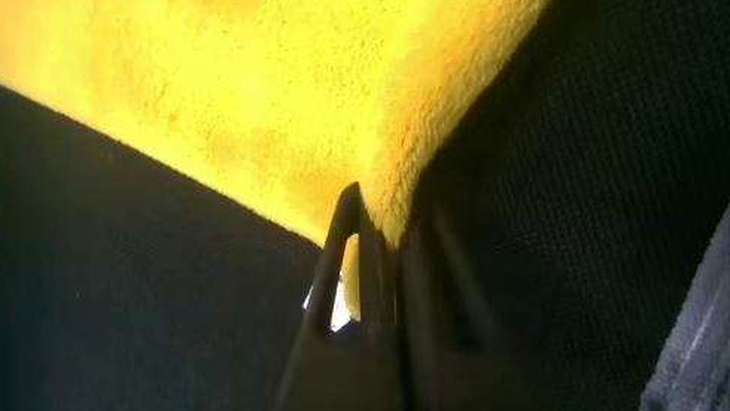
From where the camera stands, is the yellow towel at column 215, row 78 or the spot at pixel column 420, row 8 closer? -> the spot at pixel column 420, row 8
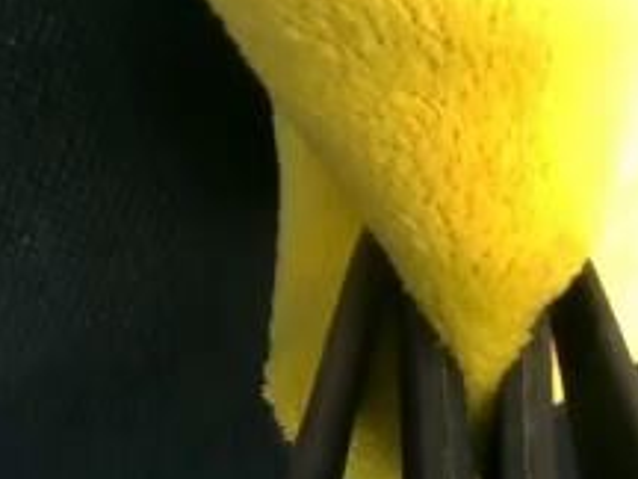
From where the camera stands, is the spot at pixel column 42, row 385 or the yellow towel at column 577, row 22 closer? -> the yellow towel at column 577, row 22
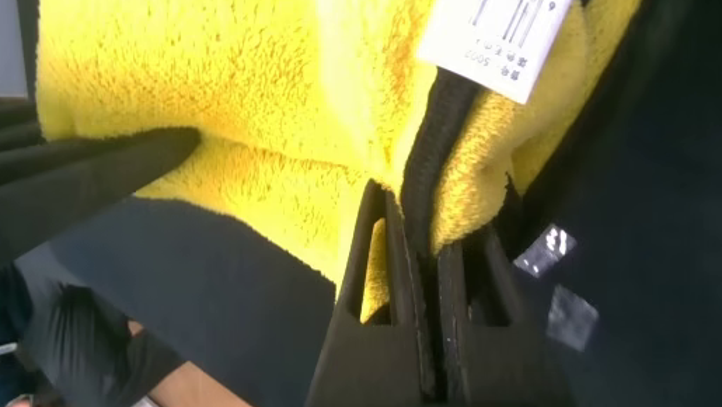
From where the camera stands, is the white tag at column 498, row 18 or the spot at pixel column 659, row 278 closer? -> the white tag at column 498, row 18
